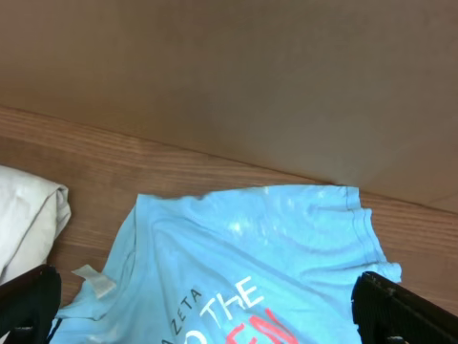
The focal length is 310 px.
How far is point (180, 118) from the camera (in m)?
0.374
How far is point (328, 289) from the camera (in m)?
0.408
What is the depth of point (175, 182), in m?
0.439
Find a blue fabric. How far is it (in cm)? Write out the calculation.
Location: (237, 263)
Edge pixels: (106, 264), (396, 264)
Apparent span = 396 − 106 = 290 px
Physical span ≈ 39.0 cm
Distance = focal length × physical span / apparent span = 310 × 39.0 / 290 = 41.7 cm
